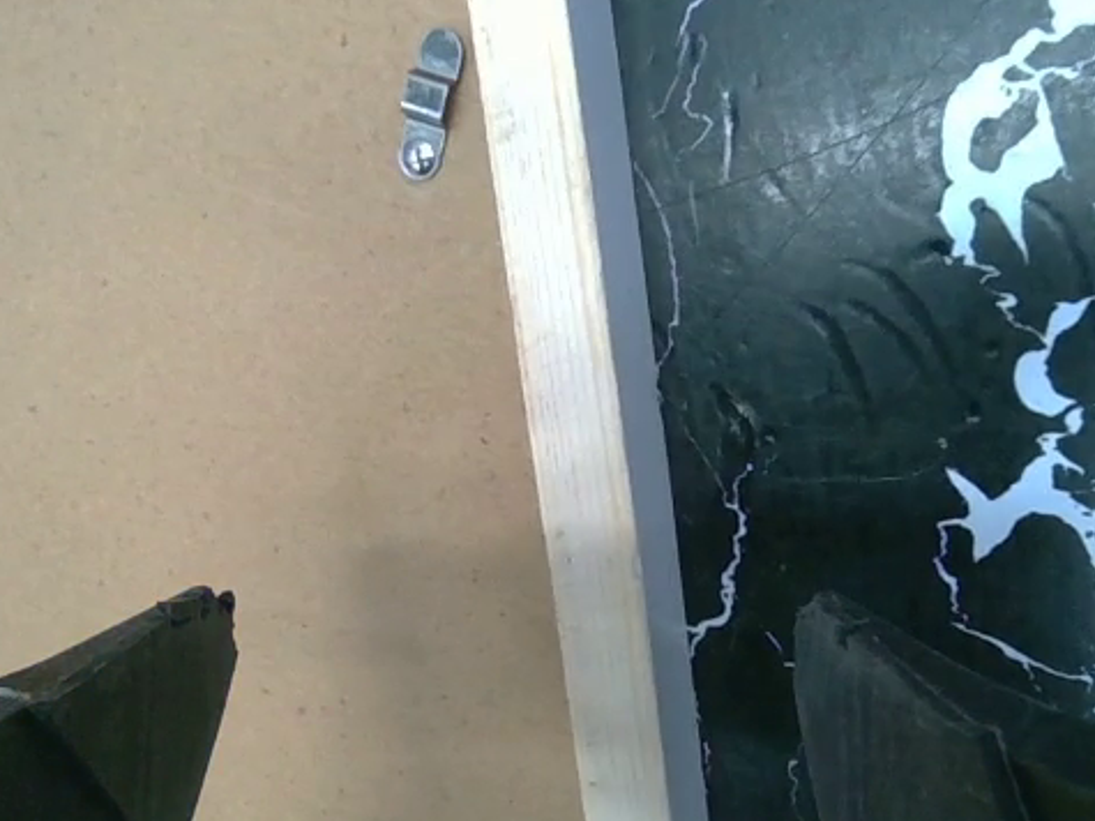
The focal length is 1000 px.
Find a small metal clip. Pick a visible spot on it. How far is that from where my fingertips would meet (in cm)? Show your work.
Where the fingertips would meet: pixel (504, 613), depth ≈ 14.9 cm
Small metal clip: pixel (429, 81), depth ≈ 16.1 cm
Forward = object depth - fingertip depth = 16.1 - 14.9 = 1.2 cm
Right of the fingertips ≈ -1.3 cm
Down from the fingertips ≈ -8.4 cm
Total distance = sqrt(forward^2 + right^2 + down^2) = sqrt(1.2^2 + (-1.3)^2 + (-8.4)^2) = 8.6 cm
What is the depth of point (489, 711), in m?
0.185
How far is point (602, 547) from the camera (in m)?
0.164
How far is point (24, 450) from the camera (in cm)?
21.5
